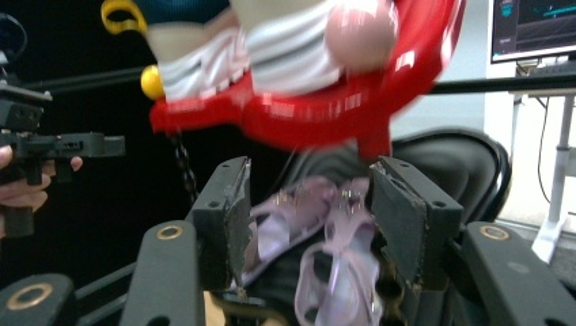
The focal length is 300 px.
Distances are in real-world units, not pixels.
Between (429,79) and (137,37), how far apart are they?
1.250m

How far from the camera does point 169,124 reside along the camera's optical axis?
26.0 centimetres

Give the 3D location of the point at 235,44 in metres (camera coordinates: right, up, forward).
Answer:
(-0.044, 0.104, 0.256)

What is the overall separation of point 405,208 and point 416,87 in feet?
0.239

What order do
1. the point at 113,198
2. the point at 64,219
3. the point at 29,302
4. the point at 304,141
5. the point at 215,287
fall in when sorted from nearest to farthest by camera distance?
the point at 29,302 < the point at 215,287 < the point at 304,141 < the point at 64,219 < the point at 113,198

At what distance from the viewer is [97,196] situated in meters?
1.020

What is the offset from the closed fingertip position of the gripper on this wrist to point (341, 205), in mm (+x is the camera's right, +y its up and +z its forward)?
(46, -34, 180)

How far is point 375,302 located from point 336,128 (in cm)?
15.2

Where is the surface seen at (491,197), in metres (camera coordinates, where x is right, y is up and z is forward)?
(0.188, -0.031, 0.269)

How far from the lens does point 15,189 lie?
1.064ft

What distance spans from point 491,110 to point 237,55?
1.601 metres

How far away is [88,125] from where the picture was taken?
1004 millimetres

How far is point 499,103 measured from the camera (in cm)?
154.4

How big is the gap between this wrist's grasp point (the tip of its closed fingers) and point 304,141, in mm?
35

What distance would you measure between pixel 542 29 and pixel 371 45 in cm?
152.7

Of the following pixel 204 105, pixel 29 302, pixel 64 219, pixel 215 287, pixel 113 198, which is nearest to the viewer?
pixel 29 302

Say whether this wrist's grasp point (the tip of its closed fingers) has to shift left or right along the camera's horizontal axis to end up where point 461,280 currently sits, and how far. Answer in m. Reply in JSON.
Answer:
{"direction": "right", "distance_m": 0.031}

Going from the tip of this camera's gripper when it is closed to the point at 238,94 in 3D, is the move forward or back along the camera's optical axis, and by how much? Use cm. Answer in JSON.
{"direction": "forward", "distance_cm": 10.7}

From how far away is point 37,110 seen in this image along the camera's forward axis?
0.358 metres

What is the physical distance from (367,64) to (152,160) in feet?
3.839

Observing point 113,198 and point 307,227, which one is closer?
point 307,227

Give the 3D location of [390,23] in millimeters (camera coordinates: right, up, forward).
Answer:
(42, 56, 118)

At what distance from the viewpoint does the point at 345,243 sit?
248 millimetres

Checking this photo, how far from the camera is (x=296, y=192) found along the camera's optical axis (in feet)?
1.126

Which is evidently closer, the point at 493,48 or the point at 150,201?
the point at 150,201

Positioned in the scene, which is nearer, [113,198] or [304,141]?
[304,141]

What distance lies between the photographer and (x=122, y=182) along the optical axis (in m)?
1.078
